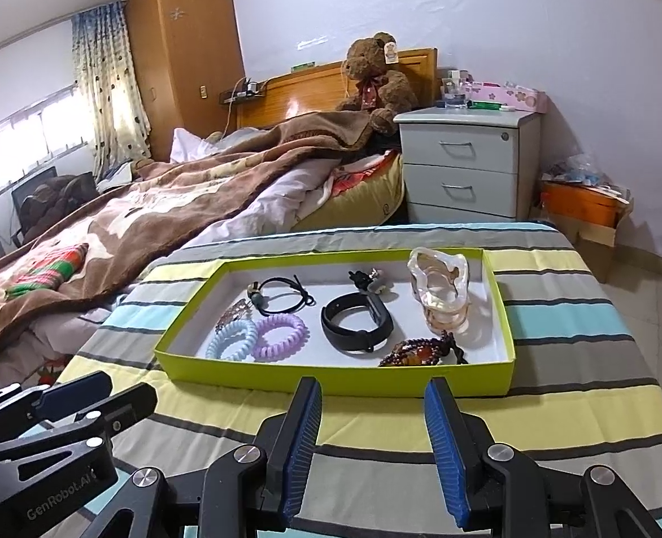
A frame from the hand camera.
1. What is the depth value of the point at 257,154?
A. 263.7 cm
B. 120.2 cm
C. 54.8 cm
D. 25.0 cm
B. 120.2 cm
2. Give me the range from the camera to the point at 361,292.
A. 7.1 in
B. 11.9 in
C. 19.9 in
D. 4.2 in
B. 11.9 in
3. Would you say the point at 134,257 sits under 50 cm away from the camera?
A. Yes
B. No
B. No
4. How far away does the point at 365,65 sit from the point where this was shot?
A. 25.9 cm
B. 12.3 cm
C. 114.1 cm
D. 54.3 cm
C. 114.1 cm
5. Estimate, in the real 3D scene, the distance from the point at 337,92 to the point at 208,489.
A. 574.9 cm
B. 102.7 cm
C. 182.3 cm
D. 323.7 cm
C. 182.3 cm
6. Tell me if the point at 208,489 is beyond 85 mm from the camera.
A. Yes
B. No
B. No
